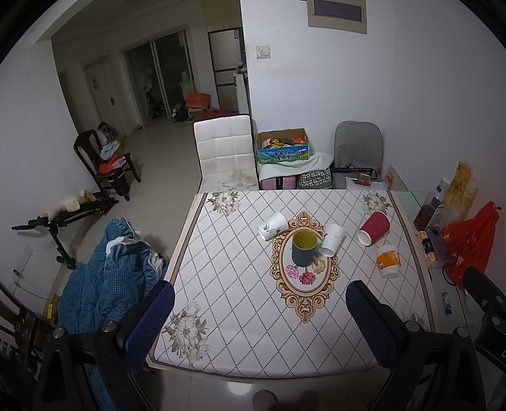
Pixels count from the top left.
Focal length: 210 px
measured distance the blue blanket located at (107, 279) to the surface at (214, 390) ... 34.3 in
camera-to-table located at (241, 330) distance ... 19.4 in
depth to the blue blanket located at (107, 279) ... 32.6 in
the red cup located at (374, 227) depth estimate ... 24.3 in
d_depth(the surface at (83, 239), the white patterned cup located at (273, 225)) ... 43.9 in
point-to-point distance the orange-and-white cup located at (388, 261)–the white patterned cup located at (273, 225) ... 15.4 in
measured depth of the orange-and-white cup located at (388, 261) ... 20.6 in
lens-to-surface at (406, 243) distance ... 23.7 in
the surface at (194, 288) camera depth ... 23.5 in
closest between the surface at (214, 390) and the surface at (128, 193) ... the surface at (214, 390)
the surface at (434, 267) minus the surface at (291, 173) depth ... -31.5 in
